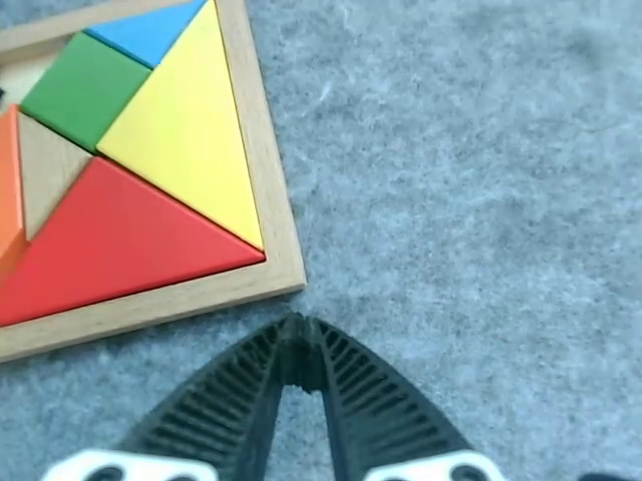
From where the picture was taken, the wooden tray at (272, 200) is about 142 mm away.
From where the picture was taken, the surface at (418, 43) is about 160 mm away.
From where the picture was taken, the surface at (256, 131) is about 148 mm away.
